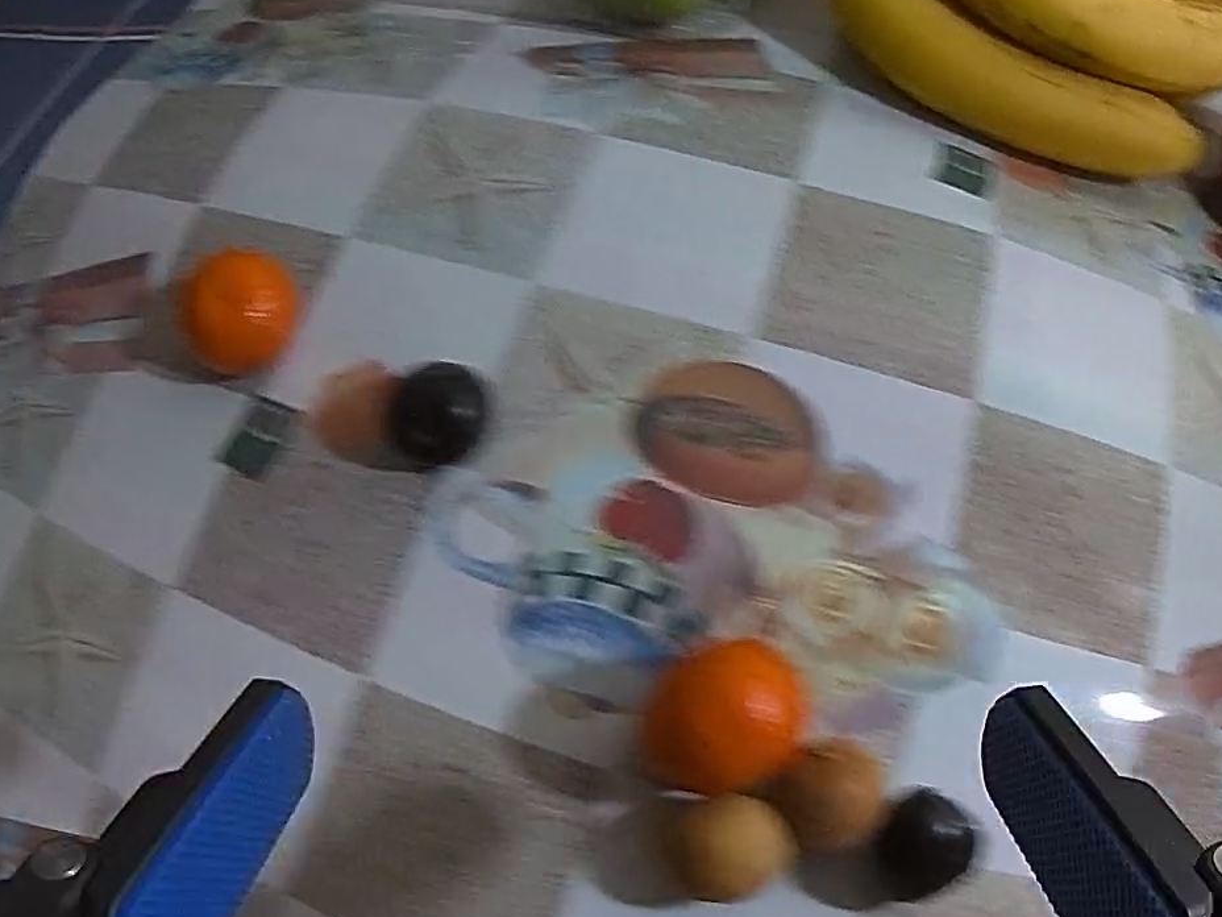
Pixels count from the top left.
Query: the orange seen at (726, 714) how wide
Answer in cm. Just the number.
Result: 3.4
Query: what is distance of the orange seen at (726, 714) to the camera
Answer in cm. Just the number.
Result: 15.3
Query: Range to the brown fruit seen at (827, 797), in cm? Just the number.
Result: 15.6
